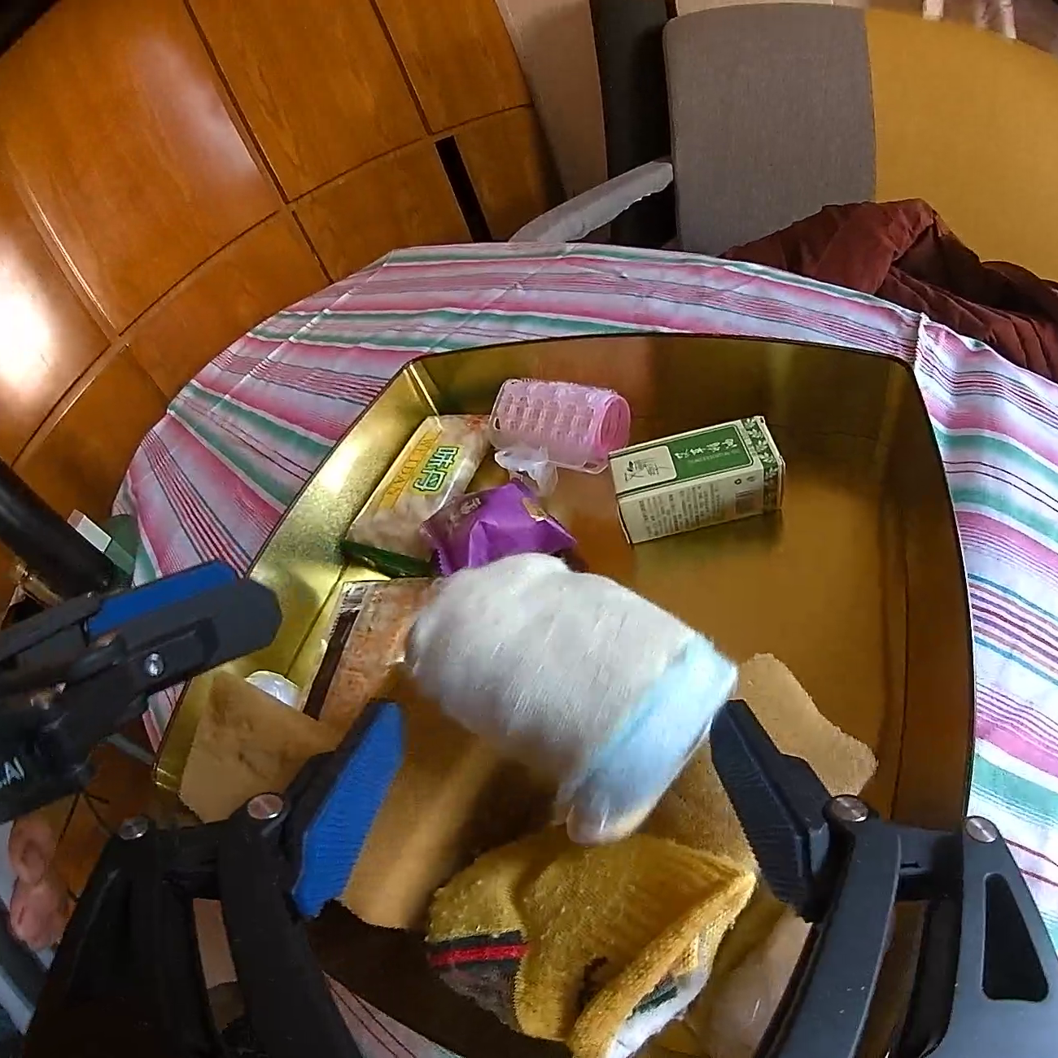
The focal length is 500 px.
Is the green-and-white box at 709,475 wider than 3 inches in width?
no
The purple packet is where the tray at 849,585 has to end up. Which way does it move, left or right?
left
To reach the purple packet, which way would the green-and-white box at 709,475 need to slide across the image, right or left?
left
